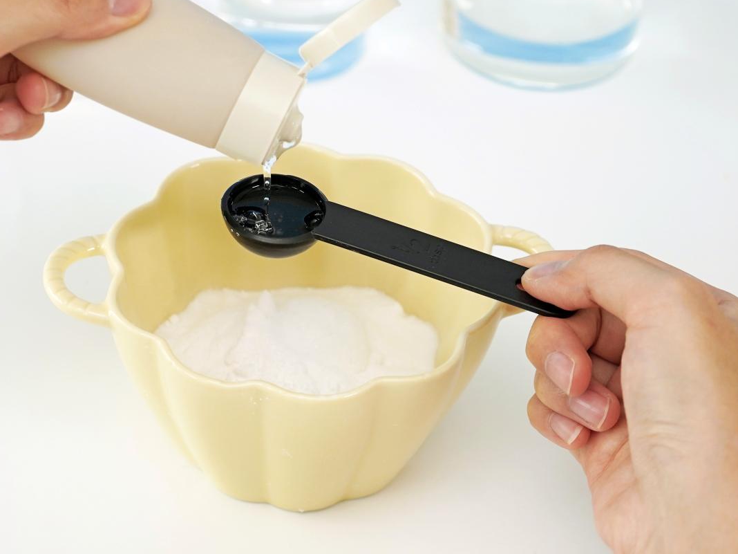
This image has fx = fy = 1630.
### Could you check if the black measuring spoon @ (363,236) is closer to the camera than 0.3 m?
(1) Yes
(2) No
2

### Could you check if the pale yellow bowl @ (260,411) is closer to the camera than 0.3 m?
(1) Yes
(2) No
2

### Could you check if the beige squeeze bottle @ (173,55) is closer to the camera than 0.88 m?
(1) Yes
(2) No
1

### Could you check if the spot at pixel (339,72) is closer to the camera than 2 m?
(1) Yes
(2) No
1

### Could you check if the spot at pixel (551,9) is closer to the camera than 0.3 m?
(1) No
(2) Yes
1

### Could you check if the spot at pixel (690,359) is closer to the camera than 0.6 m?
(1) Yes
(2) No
1

